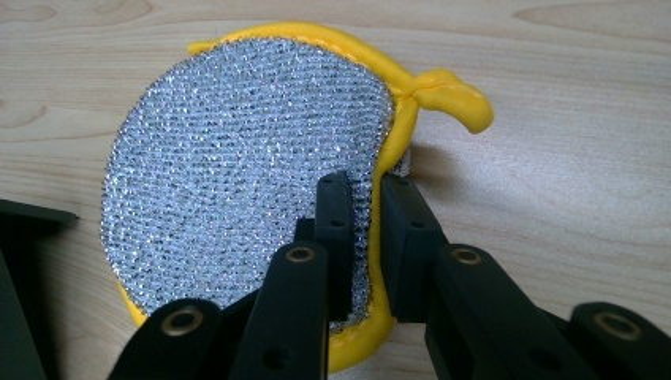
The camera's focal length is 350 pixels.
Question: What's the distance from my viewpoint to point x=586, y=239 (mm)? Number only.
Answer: 108

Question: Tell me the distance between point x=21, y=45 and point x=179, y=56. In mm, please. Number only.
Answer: 109

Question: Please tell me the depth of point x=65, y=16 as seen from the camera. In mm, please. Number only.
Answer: 191

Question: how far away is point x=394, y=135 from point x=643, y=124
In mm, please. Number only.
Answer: 86

